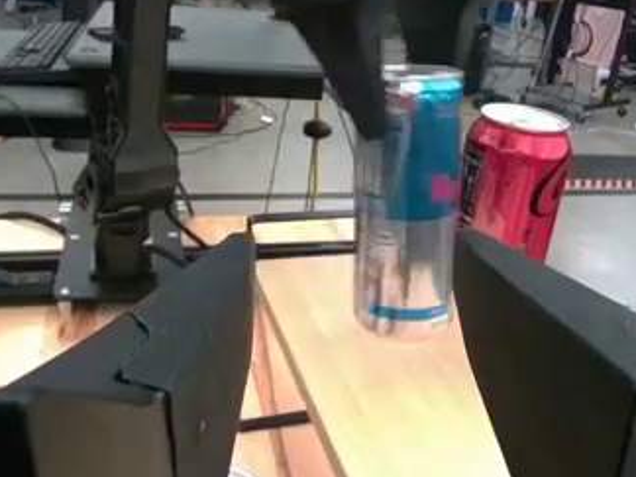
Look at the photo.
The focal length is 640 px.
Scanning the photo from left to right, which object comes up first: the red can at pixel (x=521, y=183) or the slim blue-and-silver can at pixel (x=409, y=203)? The slim blue-and-silver can
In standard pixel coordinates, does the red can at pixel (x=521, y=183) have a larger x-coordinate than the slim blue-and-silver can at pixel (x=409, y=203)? Yes
